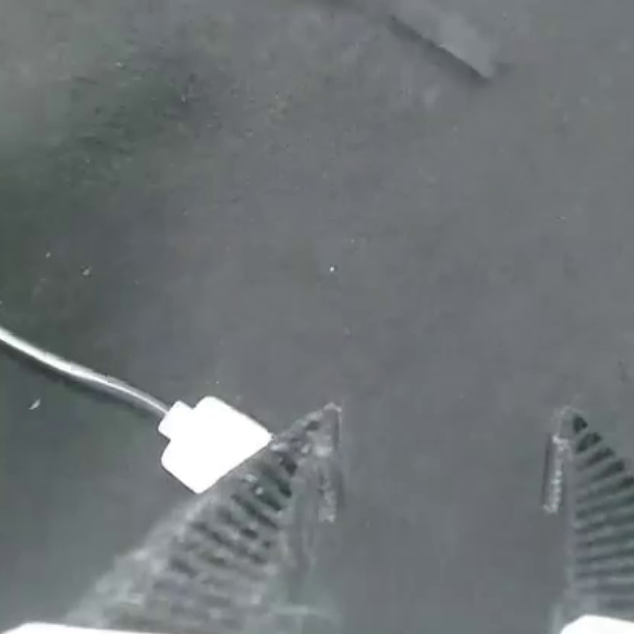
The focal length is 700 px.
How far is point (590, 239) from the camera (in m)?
0.311
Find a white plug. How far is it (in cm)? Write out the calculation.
Pixel: (211, 437)
Opposite edges: (172, 473), (236, 409)
Size in pixels = sqrt((236 - 172)^2 + (473 - 409)^2) = 91 px
Real size: about 3.5 cm
Distance = focal length * real size / size in pixels = 700 * 3.5 / 91 = 26.9 cm
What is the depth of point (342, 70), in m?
0.283
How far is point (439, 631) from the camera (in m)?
0.305
